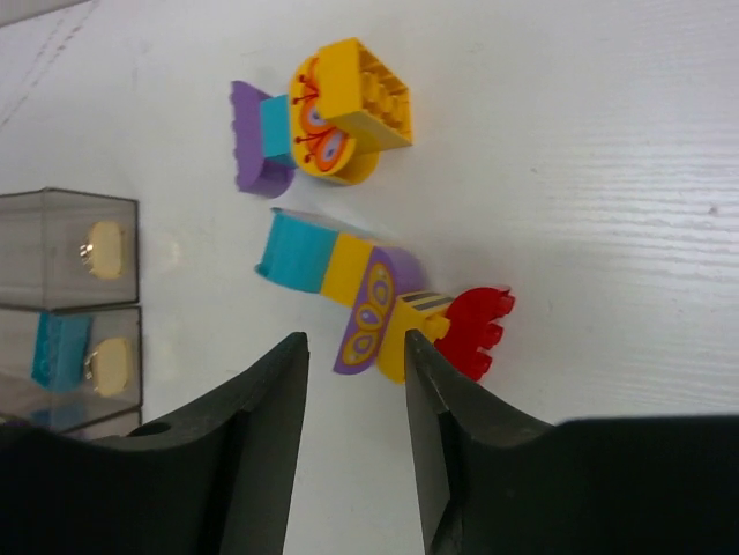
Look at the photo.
The approach-axis offset between the TCP and the yellow lego at (x=350, y=257) is 6.4 cm.
Centering the tool tip on the yellow lego at (x=350, y=257) calls for a sideways translation of 0.4 cm to the left.
